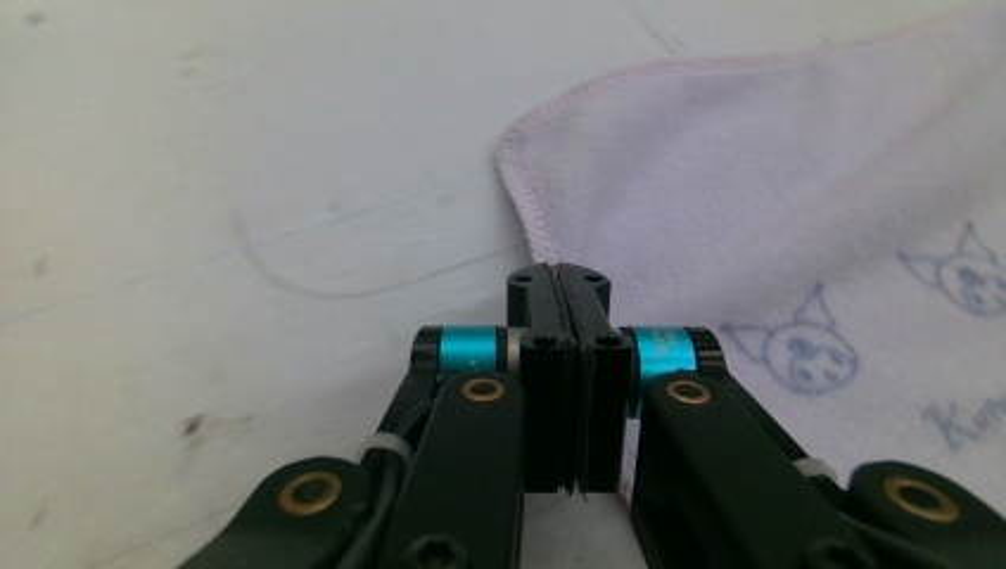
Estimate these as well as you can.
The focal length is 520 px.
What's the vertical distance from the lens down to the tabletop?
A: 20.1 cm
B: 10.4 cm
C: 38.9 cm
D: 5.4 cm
B
